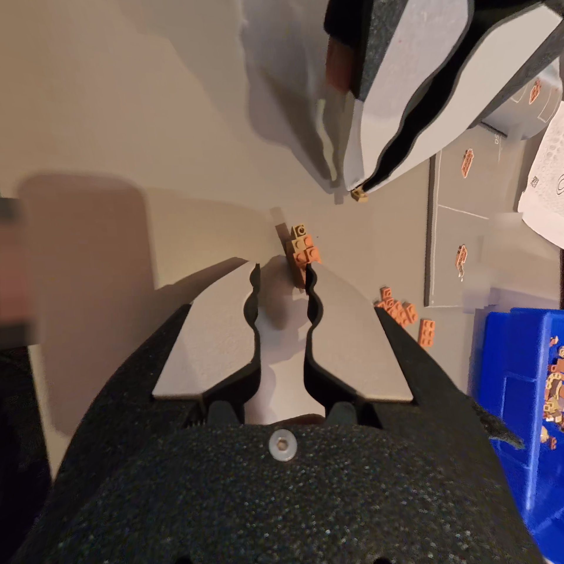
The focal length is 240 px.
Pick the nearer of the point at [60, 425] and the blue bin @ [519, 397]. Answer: point at [60, 425]
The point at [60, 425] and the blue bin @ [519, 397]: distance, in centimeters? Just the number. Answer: 33.9
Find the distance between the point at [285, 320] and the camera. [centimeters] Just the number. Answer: 15.7
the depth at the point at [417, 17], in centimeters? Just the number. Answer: 8.2
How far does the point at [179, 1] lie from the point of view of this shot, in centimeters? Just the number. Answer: 12.4
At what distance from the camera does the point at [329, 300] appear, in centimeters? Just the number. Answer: 9.7
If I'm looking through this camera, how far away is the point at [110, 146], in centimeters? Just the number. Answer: 11.4
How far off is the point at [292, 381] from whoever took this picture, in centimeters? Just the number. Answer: 16.0
